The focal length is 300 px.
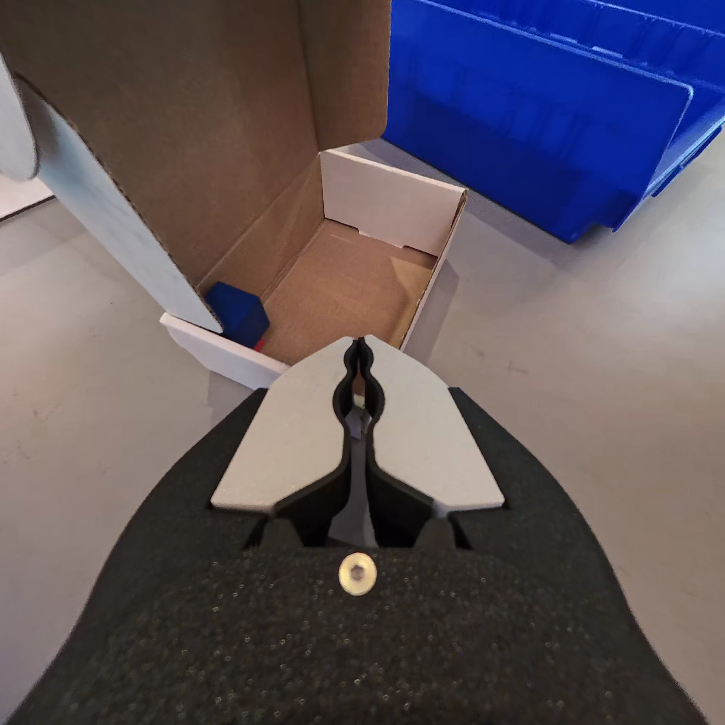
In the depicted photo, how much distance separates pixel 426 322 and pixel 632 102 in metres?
0.156

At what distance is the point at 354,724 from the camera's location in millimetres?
36

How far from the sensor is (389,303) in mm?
210

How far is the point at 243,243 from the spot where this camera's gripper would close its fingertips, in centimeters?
9.1

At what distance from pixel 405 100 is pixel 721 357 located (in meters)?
0.304

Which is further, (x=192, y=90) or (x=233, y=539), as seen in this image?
(x=192, y=90)

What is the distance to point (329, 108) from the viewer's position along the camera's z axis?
179 mm

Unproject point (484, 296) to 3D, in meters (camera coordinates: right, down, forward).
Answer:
(0.087, -0.047, 0.216)

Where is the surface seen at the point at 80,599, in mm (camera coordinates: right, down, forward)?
(-124, 104, 133)

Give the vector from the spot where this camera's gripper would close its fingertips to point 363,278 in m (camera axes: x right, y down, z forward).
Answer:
(0.002, -0.051, 0.077)

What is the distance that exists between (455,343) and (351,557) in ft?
0.543

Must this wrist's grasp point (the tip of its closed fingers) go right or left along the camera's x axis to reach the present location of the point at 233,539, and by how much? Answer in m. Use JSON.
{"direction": "left", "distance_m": 0.023}

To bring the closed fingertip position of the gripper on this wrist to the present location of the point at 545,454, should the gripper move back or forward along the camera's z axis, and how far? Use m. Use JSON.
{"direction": "forward", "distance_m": 0.021}

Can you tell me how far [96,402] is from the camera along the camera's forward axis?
0.177 m

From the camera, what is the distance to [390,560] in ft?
0.165

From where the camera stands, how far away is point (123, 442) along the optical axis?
0.545ft

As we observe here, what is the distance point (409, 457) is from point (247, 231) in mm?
156

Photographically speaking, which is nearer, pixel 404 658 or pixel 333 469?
pixel 404 658

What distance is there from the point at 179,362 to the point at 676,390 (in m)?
0.302

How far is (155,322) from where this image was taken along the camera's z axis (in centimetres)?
20.4

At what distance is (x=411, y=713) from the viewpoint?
0.120 ft

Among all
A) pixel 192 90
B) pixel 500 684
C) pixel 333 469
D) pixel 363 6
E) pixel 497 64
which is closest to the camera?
pixel 500 684

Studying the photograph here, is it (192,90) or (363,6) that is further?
(363,6)

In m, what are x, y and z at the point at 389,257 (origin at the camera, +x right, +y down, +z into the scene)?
(0.020, -0.079, 0.229)

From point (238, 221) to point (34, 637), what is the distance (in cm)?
20.5

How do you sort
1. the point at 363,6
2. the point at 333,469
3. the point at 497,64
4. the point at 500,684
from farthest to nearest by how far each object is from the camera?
the point at 497,64
the point at 363,6
the point at 333,469
the point at 500,684

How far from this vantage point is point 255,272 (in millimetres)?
188
